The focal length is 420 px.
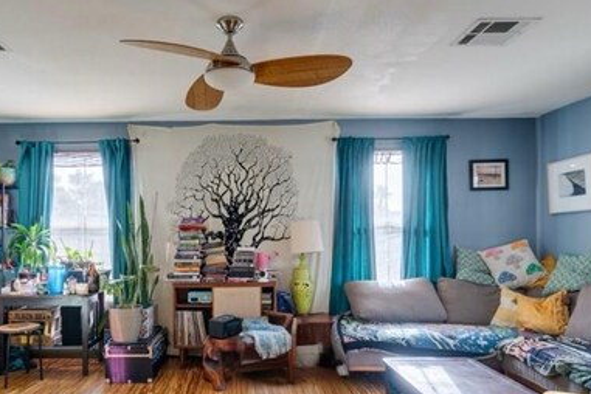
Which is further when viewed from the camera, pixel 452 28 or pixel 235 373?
pixel 235 373

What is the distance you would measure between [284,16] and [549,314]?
126 inches

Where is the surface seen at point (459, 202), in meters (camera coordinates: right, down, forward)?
(1.67, 0.08, 4.67)

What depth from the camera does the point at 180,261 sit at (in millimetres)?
3914

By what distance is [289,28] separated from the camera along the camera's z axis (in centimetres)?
249

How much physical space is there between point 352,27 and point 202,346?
294 centimetres

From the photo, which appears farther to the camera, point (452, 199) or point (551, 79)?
point (452, 199)

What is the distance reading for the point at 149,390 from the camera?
3149 millimetres

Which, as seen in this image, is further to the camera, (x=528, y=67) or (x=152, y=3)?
(x=528, y=67)

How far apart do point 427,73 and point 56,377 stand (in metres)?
3.96

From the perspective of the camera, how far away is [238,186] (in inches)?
170

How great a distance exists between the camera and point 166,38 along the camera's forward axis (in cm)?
247

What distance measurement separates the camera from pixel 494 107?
173 inches

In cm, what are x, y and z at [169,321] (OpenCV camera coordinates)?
(-131, 130, 410)

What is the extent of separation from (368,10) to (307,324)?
2682 mm

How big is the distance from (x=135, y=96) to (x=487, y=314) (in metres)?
3.76

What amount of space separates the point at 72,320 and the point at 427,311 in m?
3.45

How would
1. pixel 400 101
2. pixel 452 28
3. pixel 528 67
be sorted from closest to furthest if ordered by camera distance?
1. pixel 452 28
2. pixel 528 67
3. pixel 400 101

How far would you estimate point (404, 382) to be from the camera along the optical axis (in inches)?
94.2

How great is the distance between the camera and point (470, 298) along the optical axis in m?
4.18

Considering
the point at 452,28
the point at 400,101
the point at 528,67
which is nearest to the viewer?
the point at 452,28

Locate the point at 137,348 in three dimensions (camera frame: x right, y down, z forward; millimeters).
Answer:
(-1364, 1301, 3345)

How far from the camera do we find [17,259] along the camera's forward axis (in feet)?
12.8
